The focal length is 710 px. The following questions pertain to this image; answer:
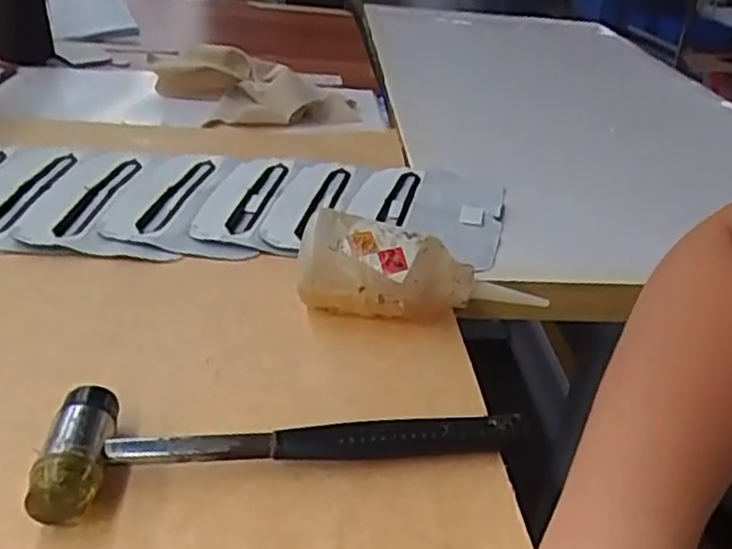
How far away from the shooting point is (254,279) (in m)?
0.525

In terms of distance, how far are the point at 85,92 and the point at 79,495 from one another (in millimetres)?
705

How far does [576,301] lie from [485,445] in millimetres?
212

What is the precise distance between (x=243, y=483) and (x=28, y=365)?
0.161 metres

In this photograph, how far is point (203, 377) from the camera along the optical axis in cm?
42.7

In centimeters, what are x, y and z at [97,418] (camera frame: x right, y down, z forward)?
(-12.9, 7.0, 35.4)

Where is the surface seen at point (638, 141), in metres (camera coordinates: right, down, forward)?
(0.420, -0.206, 1.076)

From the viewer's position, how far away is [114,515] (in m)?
0.338

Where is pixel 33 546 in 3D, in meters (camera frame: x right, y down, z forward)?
(-0.144, 0.118, 0.320)

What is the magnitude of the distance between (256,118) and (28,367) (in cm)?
44.7

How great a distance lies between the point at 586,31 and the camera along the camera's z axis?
1573 mm

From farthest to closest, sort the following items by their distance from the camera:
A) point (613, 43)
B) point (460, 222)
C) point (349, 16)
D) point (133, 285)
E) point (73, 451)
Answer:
point (613, 43) → point (349, 16) → point (460, 222) → point (133, 285) → point (73, 451)

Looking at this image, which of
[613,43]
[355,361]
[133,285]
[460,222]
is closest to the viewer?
[355,361]

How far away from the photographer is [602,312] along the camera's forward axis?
55.2cm

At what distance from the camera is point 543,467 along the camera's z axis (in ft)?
3.128

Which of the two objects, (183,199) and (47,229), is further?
(183,199)

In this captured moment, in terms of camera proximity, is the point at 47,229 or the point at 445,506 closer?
the point at 445,506

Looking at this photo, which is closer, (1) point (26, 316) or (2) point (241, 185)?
(1) point (26, 316)

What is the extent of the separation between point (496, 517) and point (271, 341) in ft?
0.611

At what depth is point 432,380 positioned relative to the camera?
1.415 feet

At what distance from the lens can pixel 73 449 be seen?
334 millimetres

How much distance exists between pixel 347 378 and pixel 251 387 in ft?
0.184

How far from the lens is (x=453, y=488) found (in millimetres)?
357
